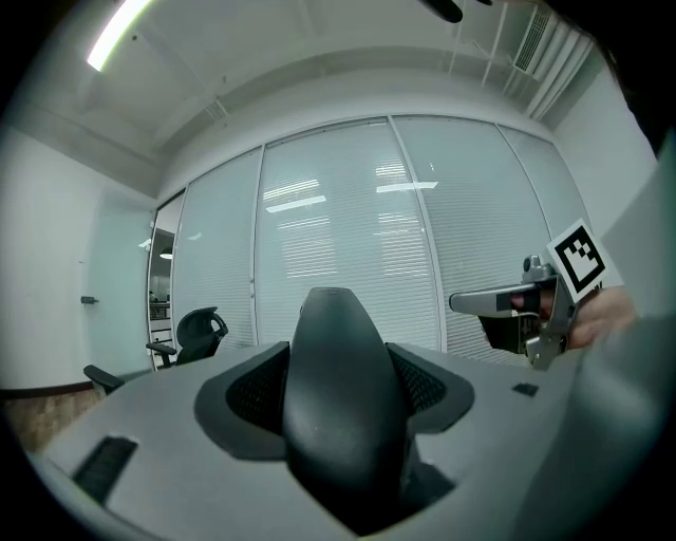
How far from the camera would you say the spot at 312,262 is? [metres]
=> 0.91m
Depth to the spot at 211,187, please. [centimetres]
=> 117cm
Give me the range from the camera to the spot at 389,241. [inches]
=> 33in
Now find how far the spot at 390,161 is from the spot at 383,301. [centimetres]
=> 90cm
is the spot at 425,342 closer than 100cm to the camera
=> yes
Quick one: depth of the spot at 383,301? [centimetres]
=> 81cm
